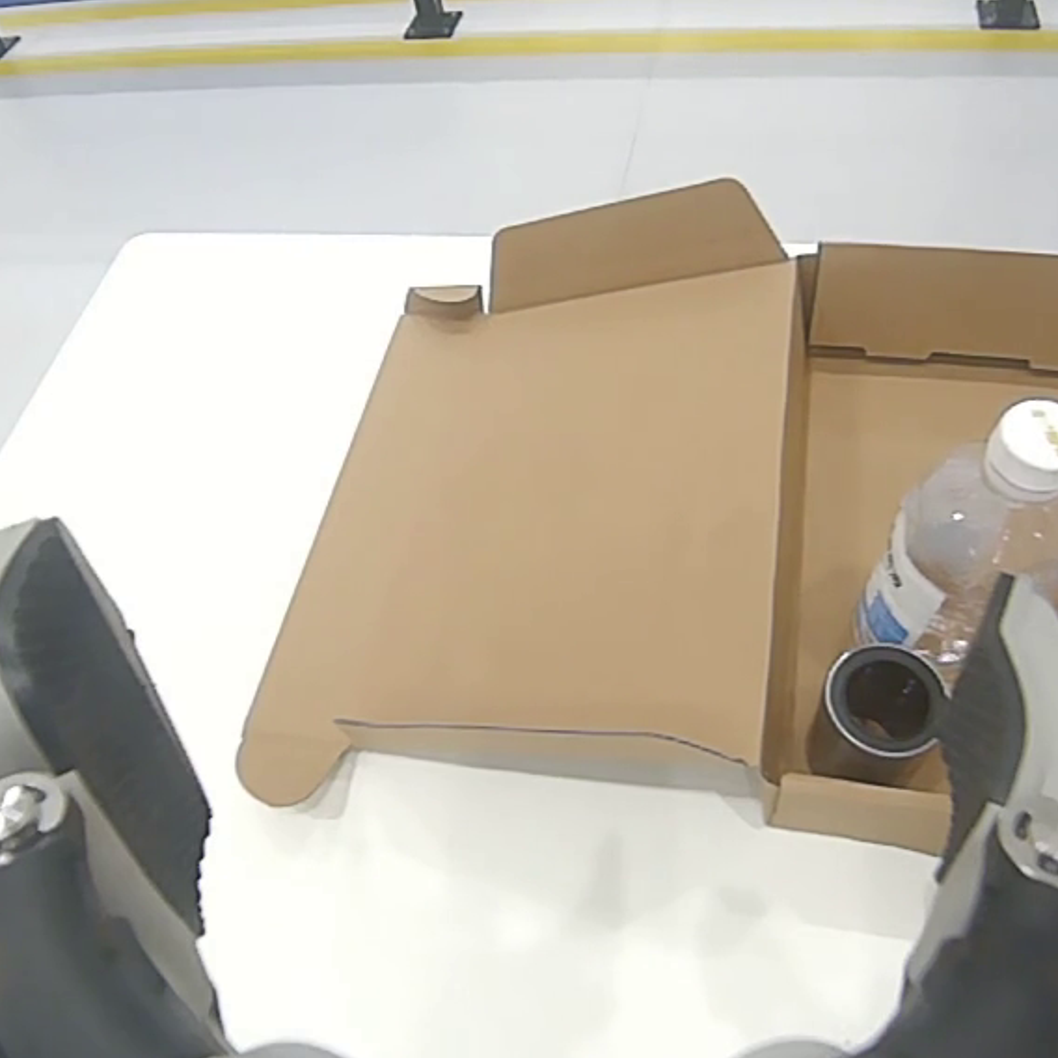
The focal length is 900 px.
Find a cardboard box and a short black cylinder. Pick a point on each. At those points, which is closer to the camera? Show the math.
Cardboard box: pixel (621, 488), depth ≈ 47.2 cm
Short black cylinder: pixel (878, 719), depth ≈ 37.7 cm
Comparison: 37.7 < 47.2
Closer: short black cylinder
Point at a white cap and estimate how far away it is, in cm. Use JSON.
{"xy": [1034, 453], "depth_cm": 29.1}
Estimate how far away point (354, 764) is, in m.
0.459
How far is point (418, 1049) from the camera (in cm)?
38.5
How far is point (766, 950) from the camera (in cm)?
38.9
